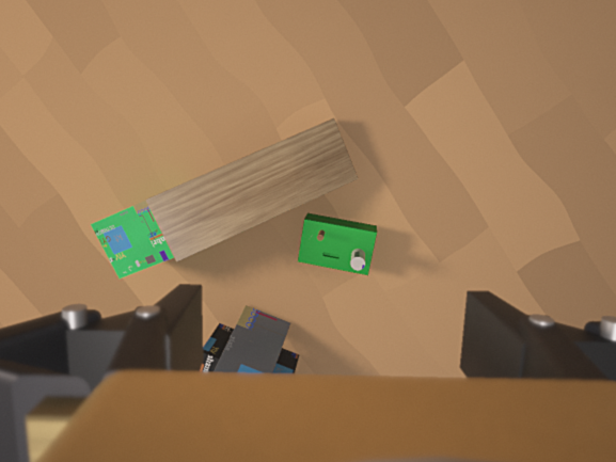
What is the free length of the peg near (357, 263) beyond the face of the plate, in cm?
2.2
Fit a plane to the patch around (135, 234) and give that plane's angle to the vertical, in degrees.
90
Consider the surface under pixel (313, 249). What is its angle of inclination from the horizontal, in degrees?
0
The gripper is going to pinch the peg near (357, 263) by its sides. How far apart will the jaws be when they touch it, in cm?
1.2
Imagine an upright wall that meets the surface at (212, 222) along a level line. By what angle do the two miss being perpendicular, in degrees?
22
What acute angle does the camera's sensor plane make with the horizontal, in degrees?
18
